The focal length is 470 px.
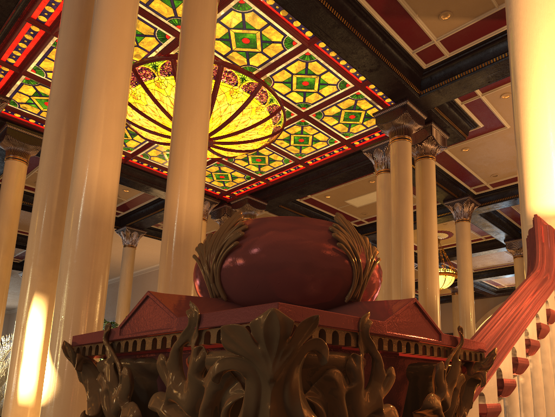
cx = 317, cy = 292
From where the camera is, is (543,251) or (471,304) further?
(471,304)

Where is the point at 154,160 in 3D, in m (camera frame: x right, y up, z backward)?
(-3.50, 2.84, -10.16)

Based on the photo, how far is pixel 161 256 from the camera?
423 cm

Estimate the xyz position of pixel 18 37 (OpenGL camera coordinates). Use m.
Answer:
(-4.21, 3.58, -6.62)

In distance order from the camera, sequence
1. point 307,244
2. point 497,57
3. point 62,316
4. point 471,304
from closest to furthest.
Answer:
1. point 307,244
2. point 62,316
3. point 497,57
4. point 471,304

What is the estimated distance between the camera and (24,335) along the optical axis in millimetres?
3940

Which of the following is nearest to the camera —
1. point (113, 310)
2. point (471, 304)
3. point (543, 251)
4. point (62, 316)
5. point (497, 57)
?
point (543, 251)

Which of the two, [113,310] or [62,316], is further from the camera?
[113,310]

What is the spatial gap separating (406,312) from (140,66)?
7.82 metres

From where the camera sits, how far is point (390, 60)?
677 cm

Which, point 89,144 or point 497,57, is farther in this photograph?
point 497,57

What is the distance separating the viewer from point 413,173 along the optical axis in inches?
396

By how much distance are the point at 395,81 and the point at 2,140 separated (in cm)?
687

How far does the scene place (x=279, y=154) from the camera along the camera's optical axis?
987cm

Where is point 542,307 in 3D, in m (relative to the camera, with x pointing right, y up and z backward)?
(0.82, -0.05, -1.70)

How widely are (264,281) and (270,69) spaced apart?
7.41 meters

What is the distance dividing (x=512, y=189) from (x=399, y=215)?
539cm

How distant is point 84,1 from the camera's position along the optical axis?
463 centimetres

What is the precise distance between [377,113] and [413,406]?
7.86m

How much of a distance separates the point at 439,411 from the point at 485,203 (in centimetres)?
1214

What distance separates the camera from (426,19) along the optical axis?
248 inches

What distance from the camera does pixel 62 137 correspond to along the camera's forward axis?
170 inches

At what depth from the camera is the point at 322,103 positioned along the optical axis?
26.5 ft
